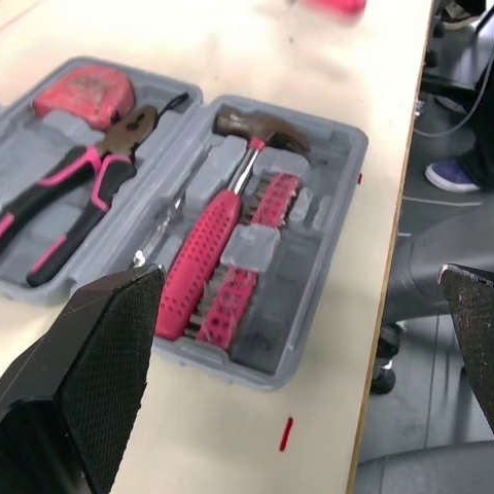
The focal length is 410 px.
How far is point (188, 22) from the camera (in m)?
0.406
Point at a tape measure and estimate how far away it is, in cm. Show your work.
Pixel: (86, 91)
Endpoints: (51, 85), (133, 105)
Apparent size = √((133 - 51)² + (105 - 85)²) = 84 px
True size ≈ 6.1 cm
Distance from the camera = focal length · true size / apparent size = 410 · 6.1 / 84 = 29.8 cm
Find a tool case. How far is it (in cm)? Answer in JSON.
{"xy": [348, 154], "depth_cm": 29.3}
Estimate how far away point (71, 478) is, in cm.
6.1
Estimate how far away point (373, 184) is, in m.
0.295
